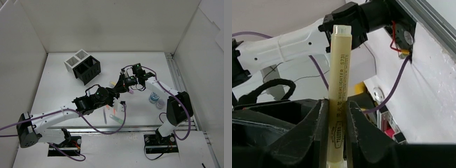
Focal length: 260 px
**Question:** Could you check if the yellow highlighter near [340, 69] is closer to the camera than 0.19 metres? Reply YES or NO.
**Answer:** YES

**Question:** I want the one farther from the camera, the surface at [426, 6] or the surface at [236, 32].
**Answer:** The surface at [236, 32], by depth.

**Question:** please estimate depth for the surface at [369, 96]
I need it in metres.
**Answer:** 1.052 metres.

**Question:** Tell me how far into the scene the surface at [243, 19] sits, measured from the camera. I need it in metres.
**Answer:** Somewhere near 0.736 metres.

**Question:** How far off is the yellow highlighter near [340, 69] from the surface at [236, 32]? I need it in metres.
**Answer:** Just about 0.724 metres.

